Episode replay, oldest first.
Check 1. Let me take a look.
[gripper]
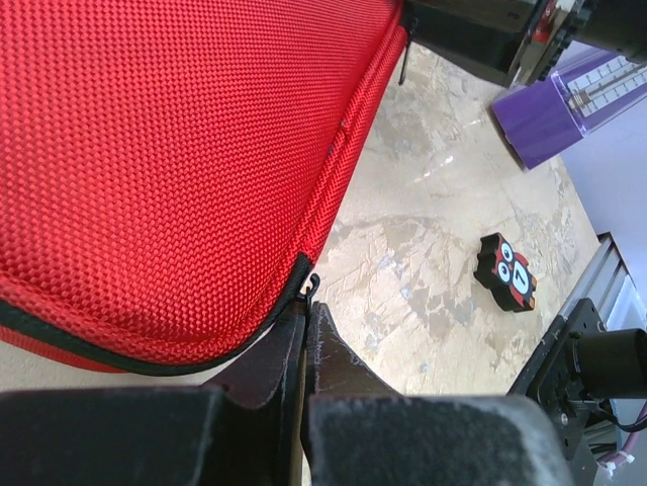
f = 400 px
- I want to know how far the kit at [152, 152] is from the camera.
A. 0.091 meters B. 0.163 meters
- A. 0.091 meters
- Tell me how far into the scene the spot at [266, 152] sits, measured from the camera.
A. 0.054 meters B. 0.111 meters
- B. 0.111 meters
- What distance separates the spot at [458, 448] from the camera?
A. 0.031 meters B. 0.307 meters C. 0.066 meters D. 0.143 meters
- A. 0.031 meters
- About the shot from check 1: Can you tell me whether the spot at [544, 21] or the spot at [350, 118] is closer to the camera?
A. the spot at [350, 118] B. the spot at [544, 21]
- A. the spot at [350, 118]
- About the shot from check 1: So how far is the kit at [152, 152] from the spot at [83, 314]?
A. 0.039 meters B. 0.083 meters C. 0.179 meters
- A. 0.039 meters
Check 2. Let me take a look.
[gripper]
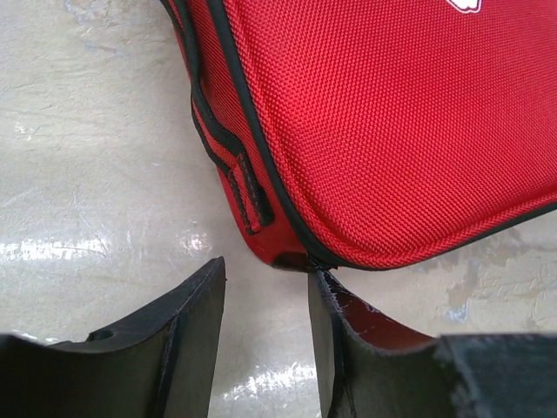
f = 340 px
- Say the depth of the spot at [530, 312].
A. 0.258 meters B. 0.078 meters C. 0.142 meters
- A. 0.258 meters
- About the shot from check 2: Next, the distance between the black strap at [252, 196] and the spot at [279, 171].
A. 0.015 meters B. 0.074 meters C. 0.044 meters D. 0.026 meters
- D. 0.026 meters
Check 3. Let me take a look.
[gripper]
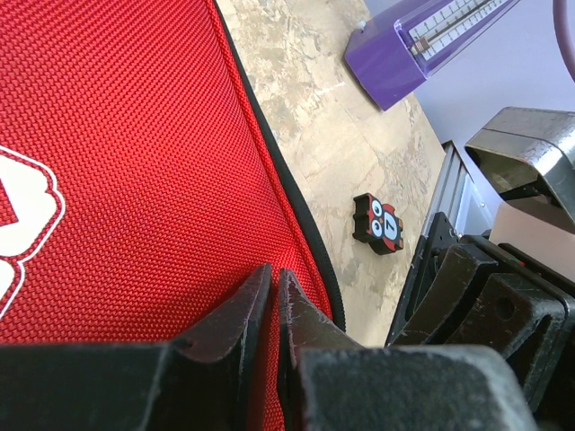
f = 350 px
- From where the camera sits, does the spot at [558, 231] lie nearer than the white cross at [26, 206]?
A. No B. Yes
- A. No
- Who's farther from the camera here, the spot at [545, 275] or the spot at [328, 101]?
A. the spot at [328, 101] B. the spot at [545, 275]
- A. the spot at [328, 101]
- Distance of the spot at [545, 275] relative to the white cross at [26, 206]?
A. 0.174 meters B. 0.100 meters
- A. 0.174 meters
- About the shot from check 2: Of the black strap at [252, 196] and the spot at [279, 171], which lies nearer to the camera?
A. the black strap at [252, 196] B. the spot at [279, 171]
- B. the spot at [279, 171]
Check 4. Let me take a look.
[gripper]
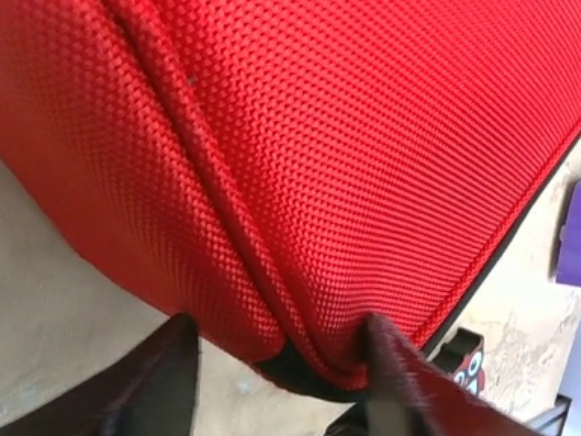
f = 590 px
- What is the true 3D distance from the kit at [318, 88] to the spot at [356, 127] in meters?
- 0.013 meters
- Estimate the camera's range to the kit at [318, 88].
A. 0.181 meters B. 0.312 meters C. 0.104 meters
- C. 0.104 meters
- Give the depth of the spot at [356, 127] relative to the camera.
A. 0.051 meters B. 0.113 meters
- B. 0.113 meters
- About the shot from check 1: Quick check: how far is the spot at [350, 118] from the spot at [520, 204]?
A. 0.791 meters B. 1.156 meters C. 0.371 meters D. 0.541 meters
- C. 0.371 meters
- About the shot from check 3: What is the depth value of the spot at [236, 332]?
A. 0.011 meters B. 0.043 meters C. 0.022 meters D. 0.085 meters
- D. 0.085 meters
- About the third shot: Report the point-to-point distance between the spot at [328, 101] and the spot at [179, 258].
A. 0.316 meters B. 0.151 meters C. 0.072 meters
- A. 0.316 meters
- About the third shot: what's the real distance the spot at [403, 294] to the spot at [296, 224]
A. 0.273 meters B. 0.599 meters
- A. 0.273 meters
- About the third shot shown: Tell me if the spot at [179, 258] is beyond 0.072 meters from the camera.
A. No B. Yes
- B. Yes
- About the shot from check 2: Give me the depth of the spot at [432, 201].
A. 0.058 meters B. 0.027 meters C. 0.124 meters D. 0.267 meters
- C. 0.124 meters
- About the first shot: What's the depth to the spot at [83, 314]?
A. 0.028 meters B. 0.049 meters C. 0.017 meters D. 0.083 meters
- D. 0.083 meters
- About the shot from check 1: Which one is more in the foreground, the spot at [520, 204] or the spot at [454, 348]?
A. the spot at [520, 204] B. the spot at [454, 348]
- B. the spot at [454, 348]
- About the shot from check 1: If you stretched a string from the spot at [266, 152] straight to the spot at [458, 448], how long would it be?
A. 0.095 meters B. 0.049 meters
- A. 0.095 meters
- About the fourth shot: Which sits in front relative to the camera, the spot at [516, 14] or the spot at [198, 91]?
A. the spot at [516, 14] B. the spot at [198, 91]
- B. the spot at [198, 91]
